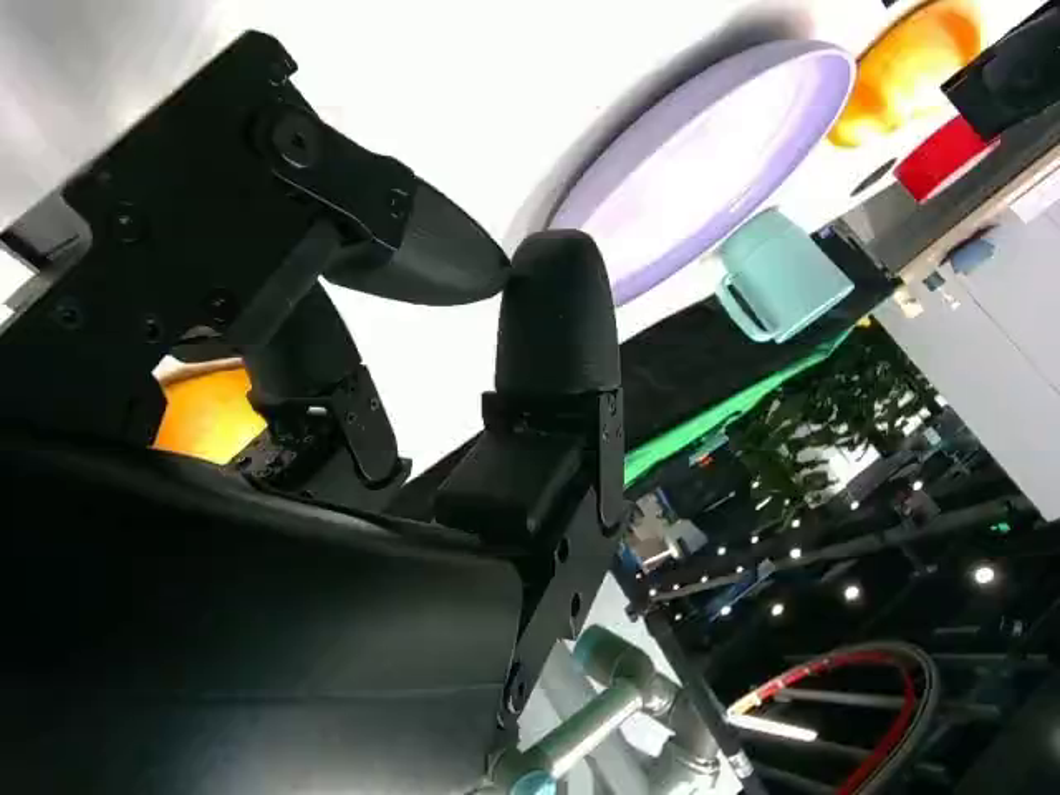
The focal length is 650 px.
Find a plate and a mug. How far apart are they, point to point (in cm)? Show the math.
Plate: pixel (711, 159), depth ≈ 35.0 cm
Mug: pixel (769, 282), depth ≈ 52.7 cm
Gap across the image ≈ 10.2 cm
Depth gap = 52.7 - 35.0 = 17.7 cm
Straight-line distance = sqrt(gap across the image^2 + depth gap^2) = sqrt(10.2^2 + 17.7^2) = 20.4 cm
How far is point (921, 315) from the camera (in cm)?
232.1
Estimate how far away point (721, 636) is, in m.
4.841
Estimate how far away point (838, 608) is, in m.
4.403
